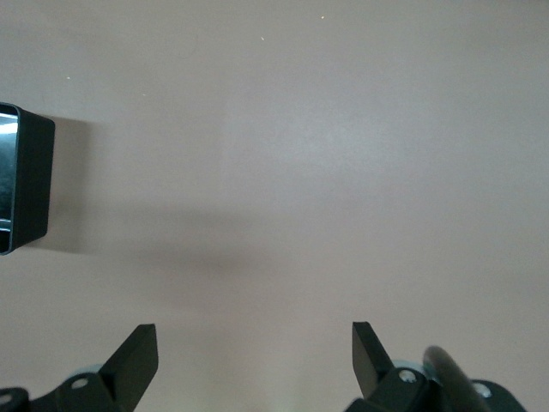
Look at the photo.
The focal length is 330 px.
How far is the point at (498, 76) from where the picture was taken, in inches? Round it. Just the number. 24
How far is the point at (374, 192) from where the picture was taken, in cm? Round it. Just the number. 64
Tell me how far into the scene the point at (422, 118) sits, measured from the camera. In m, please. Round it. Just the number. 0.62
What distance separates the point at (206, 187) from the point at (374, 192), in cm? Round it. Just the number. 32
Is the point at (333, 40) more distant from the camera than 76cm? No
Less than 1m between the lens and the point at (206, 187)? Yes
